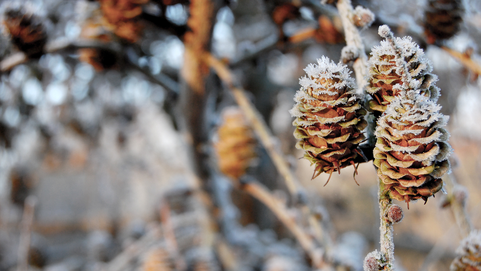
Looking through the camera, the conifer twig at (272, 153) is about sixteen centimetres away.
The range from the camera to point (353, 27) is ten centimetres.
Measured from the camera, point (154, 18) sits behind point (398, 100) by fourteen centimetres.
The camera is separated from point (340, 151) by nine centimetres.
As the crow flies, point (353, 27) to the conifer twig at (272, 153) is six centimetres.
